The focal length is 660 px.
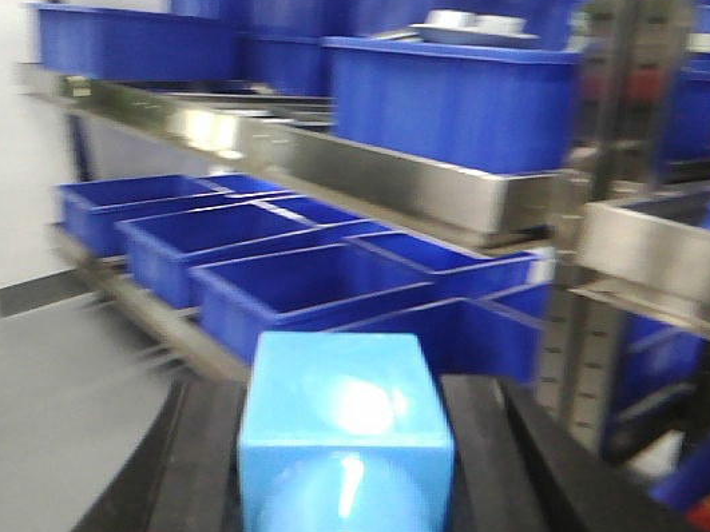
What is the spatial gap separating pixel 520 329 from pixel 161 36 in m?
1.13

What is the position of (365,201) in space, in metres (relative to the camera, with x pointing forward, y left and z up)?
(0.960, -0.015, 0.094)

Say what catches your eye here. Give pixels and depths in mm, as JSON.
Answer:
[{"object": "light blue block", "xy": [344, 463], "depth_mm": 93}]

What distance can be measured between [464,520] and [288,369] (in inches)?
1.48

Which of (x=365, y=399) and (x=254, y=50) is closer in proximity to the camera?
(x=365, y=399)

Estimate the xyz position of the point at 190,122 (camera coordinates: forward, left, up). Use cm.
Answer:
(127.5, 31.8, 27.8)

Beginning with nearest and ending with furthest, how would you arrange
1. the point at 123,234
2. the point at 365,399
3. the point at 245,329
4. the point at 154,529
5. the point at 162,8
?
the point at 154,529, the point at 365,399, the point at 245,329, the point at 123,234, the point at 162,8

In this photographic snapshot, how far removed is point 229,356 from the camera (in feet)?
4.77

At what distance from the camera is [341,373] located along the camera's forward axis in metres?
0.11

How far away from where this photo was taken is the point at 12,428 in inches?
69.07

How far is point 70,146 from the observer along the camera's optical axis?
2206 mm

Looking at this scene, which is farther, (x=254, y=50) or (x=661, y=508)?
(x=254, y=50)

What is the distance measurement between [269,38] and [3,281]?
4.195 feet

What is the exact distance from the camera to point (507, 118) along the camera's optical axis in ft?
2.67

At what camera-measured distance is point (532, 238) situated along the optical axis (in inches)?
34.35

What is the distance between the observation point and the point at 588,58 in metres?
0.78

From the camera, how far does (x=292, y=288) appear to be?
1.68m

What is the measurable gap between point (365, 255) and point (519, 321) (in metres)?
0.46
